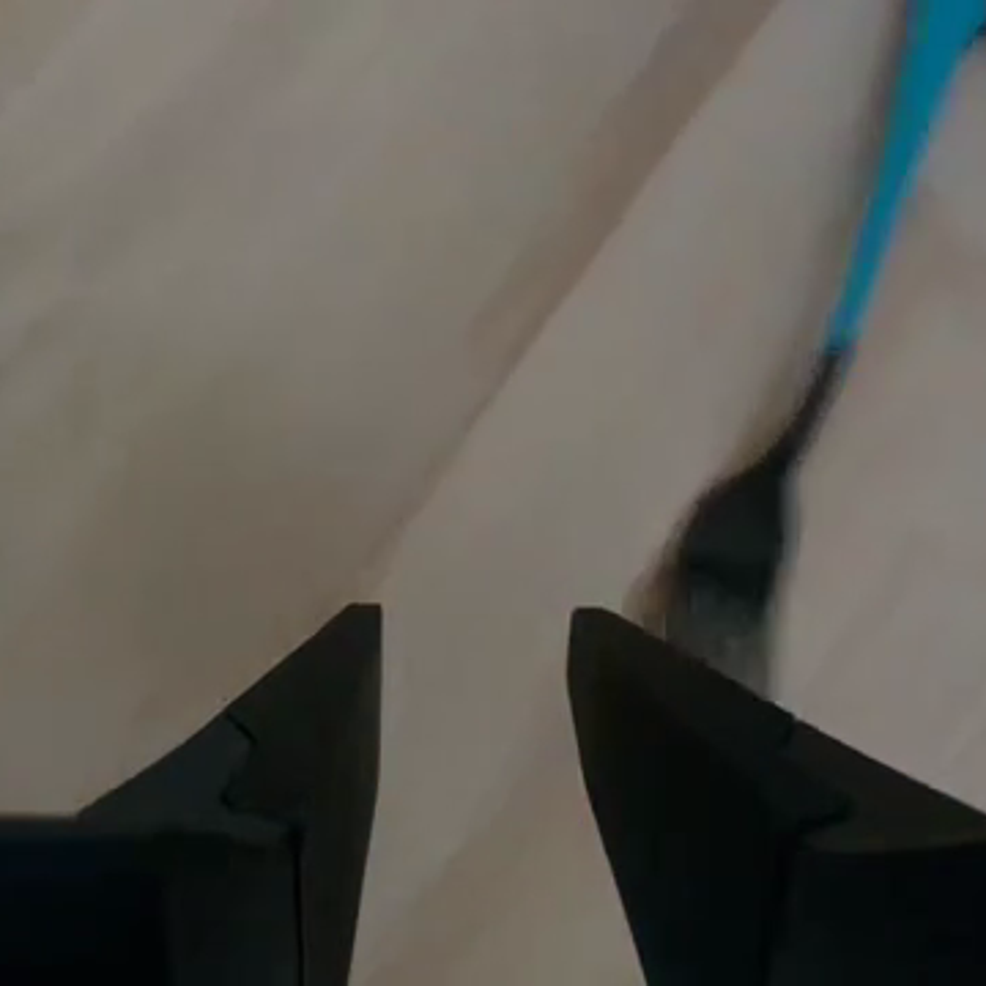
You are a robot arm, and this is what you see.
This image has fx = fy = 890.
Which way would a fan aimed from the blue handle seen at 929,56 at the blue-handled fork seen at 721,571 push the air, left or right as seen by the camera?
[A] right
[B] left
[B] left
Ranked by vertical place in the image, with rank 1 nearest the top edge, which of the blue handle seen at 929,56 or the blue-handled fork seen at 721,571 has the higher-numbered rank?
[A] the blue-handled fork
[B] the blue handle
[A] the blue-handled fork
To put the blue handle seen at 929,56 dead centre, is aiming the camera a bit more to the left the correct fix?
[A] no
[B] yes
[A] no
If you crop this photo from the top edge downward, is the blue handle seen at 929,56 the last of the two to be cut away, compared with the blue-handled fork seen at 721,571?
[A] no
[B] yes
[A] no
Would the NumPy slice img[:, :img.shape[1] // 2] include the blue-handled fork seen at 721,571?
[A] no
[B] yes
[A] no
